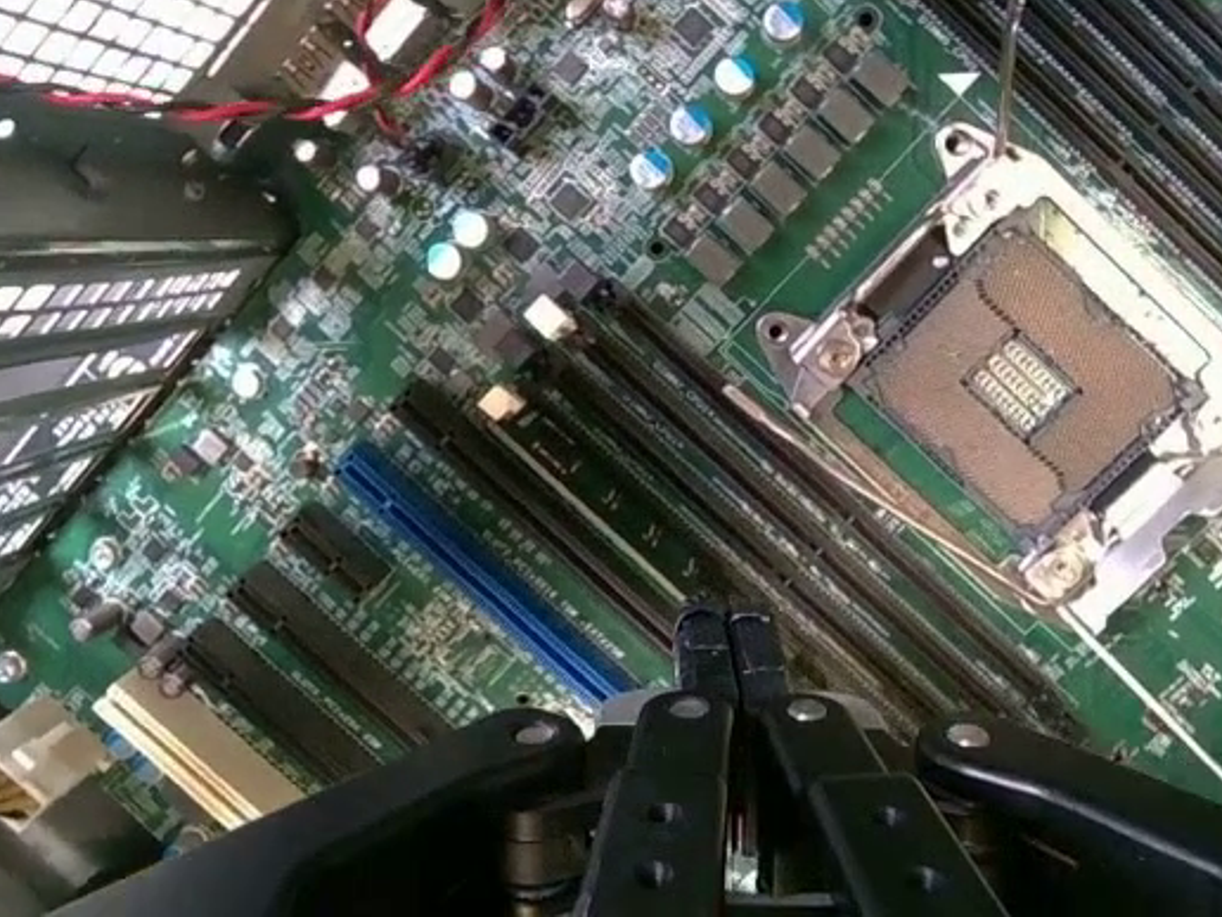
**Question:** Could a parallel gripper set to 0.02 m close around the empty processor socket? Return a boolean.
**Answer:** false

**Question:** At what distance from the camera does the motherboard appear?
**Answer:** 0.197 m

